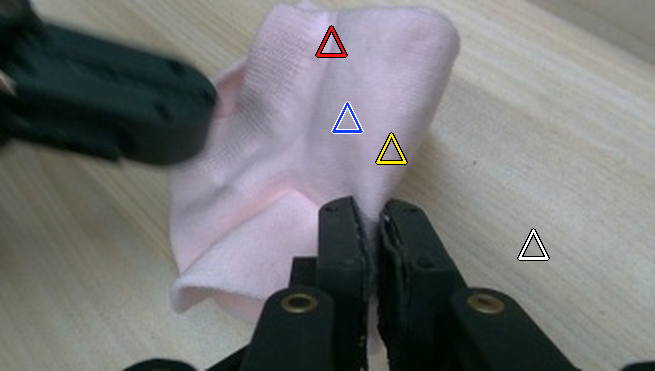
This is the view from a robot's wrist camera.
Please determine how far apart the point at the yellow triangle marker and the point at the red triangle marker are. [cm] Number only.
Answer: 3.2
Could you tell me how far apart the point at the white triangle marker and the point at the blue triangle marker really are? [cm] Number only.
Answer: 7.3
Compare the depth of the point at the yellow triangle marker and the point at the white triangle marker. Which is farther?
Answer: point at the white triangle marker
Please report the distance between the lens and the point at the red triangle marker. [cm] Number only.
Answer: 10.3
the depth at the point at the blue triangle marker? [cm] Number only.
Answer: 9.4
